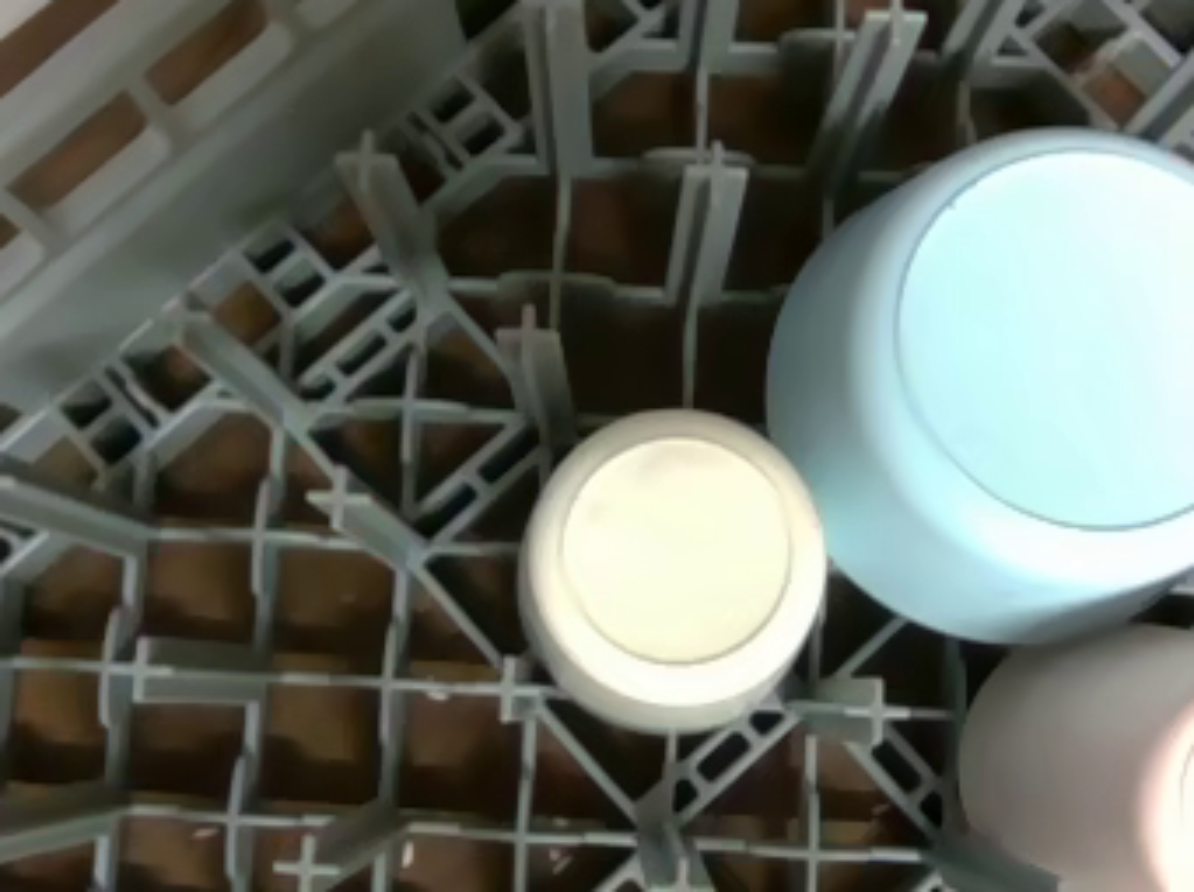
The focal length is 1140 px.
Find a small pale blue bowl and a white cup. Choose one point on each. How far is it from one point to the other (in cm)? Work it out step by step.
Small pale blue bowl: at (1041, 337), depth ≈ 23.2 cm
White cup: at (1181, 757), depth ≈ 22.0 cm
Gap in the image plane ≈ 8.7 cm
Depth gap = 23.2 − 22.0 = 1.2 cm
Total distance = √(gap in the image plane² + depth gap²) = √(8.7² + 1.2²) = 8.8 cm
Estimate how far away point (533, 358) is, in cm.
24.9
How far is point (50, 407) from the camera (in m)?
0.32
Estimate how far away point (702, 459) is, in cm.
22.1
